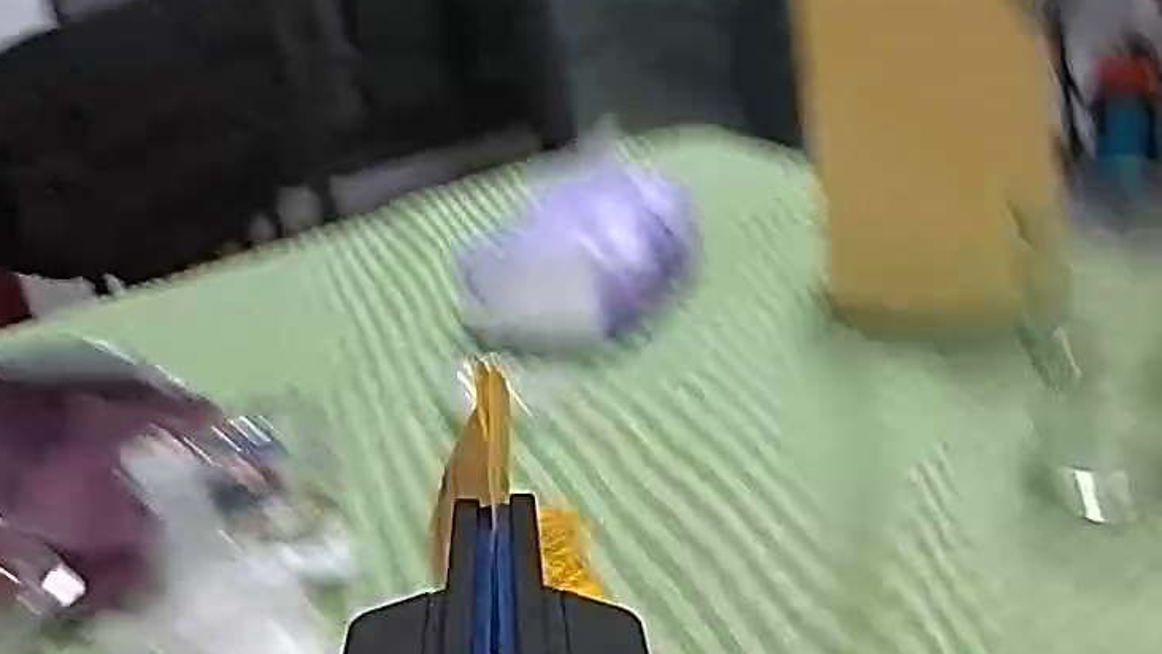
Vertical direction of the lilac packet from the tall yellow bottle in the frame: down
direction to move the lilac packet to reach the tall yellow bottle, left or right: right
